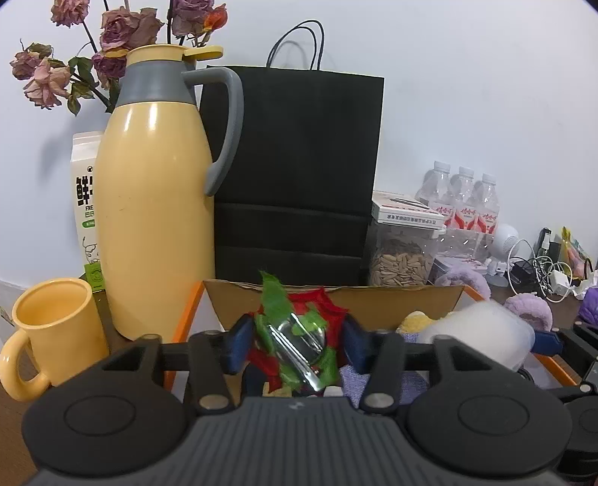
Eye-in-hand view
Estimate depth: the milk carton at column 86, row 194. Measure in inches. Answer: about 11.7 inches
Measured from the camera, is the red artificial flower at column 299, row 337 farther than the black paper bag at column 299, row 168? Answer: nope
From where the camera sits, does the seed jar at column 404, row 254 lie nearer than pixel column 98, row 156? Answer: nope
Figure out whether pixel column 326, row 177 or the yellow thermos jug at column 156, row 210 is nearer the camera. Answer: the yellow thermos jug at column 156, row 210
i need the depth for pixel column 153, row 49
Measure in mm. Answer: about 195 millimeters
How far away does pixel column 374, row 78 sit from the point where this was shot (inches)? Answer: about 12.7 inches
